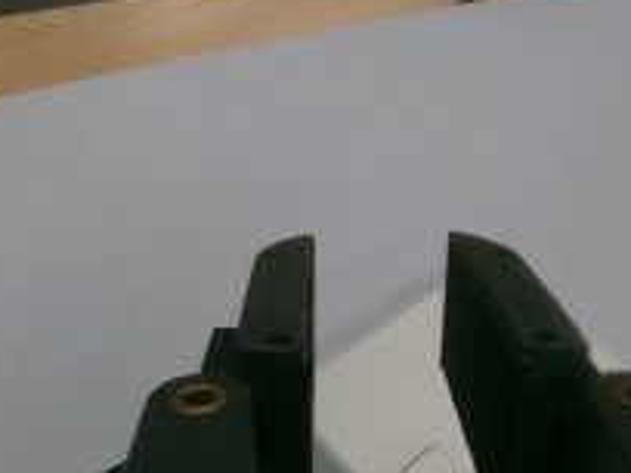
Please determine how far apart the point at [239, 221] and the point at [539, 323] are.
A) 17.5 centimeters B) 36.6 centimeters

A)

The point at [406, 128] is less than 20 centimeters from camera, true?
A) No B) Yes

A)

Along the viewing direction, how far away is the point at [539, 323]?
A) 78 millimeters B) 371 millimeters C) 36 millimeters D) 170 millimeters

A)

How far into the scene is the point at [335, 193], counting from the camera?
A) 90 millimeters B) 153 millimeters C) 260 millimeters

C)

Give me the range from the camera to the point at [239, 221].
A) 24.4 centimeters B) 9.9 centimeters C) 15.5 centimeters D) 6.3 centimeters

A)

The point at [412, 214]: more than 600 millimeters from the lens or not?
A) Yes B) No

B)

